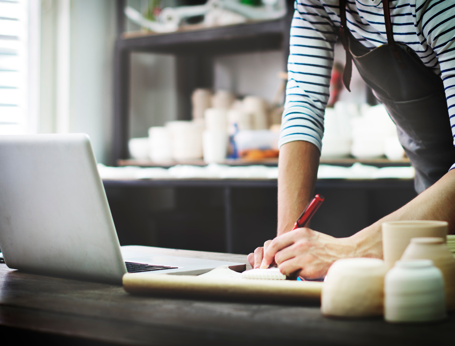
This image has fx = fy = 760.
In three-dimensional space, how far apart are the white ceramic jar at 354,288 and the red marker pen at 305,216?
0.31 meters
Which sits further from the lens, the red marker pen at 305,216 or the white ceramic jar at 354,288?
the red marker pen
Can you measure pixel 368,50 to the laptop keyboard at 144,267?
0.71 meters
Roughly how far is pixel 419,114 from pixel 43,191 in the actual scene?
0.87 meters
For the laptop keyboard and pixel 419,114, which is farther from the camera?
pixel 419,114
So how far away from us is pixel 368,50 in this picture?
1.63 meters
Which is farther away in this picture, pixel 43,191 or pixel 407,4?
pixel 407,4
